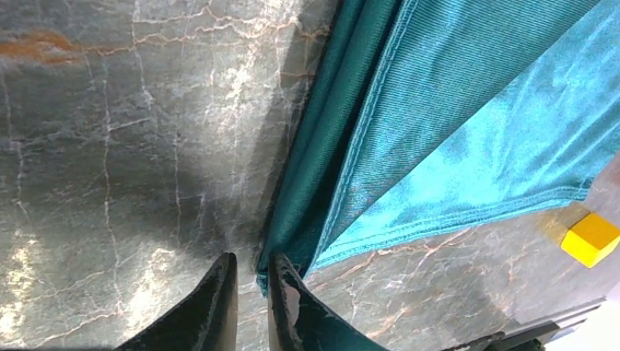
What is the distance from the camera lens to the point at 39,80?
0.279ft

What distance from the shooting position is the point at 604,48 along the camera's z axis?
213mm

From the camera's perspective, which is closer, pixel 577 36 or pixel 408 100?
pixel 408 100

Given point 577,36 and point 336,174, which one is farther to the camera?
point 577,36

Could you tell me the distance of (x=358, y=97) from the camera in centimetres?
12.6

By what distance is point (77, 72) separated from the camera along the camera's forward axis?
0.089 metres

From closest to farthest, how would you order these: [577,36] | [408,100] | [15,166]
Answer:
[15,166] < [408,100] < [577,36]

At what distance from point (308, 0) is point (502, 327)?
43.6cm

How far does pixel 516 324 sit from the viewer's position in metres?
0.493

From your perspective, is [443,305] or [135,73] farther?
[443,305]

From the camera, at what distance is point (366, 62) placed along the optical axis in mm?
120

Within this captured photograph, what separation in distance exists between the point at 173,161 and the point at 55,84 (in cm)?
3.5

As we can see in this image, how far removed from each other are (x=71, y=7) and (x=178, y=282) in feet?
0.292

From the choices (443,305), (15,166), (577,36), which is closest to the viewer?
(15,166)

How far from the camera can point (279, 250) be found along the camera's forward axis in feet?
0.494

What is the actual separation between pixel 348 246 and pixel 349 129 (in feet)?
0.198

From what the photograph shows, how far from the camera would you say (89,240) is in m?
0.113

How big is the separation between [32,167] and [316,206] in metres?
0.081

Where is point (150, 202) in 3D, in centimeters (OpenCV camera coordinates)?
(-4.1, 0.7, 11.9)

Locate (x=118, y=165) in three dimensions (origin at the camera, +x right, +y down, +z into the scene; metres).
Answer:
(-0.045, -0.002, 0.106)

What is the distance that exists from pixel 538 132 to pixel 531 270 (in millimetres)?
203

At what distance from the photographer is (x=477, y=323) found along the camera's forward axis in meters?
0.394

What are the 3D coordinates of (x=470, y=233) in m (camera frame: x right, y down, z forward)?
(0.085, 0.031, 0.262)
